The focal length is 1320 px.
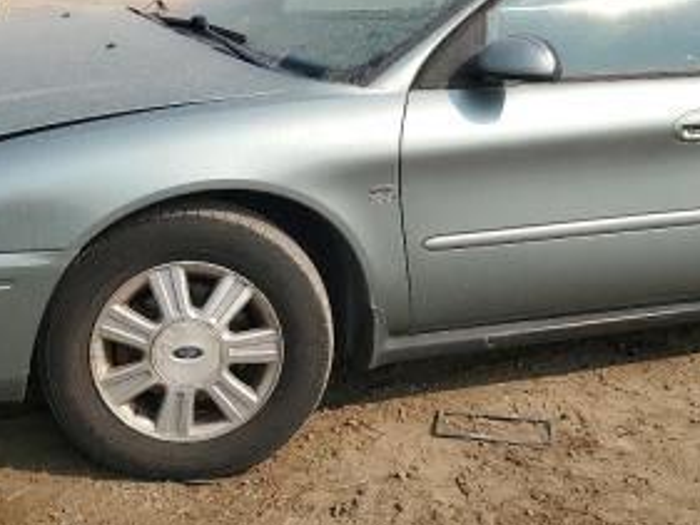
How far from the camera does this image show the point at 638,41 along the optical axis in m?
3.79

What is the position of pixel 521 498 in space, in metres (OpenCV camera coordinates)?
(0.45, 0.61, 3.42)

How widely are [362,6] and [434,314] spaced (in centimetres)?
101

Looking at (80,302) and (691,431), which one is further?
(691,431)

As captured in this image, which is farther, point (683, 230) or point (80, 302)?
point (683, 230)

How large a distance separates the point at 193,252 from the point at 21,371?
0.50m

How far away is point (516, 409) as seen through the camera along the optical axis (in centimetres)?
395

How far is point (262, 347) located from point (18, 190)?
0.73 metres

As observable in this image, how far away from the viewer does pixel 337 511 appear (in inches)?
131

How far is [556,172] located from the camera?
11.9 ft

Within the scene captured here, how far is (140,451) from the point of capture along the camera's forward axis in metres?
3.37

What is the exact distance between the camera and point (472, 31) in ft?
11.7

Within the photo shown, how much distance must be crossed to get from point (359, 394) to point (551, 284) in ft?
2.33

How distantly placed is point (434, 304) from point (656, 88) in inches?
36.0

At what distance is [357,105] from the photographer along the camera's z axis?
11.2 ft

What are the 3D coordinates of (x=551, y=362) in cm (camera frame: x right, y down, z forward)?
(66, 33, 432)

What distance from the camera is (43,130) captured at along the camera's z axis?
10.6ft

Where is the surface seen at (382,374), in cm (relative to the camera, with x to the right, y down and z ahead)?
(10, 35, 417)

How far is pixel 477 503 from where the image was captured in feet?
11.1

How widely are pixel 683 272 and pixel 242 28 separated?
1.54 meters
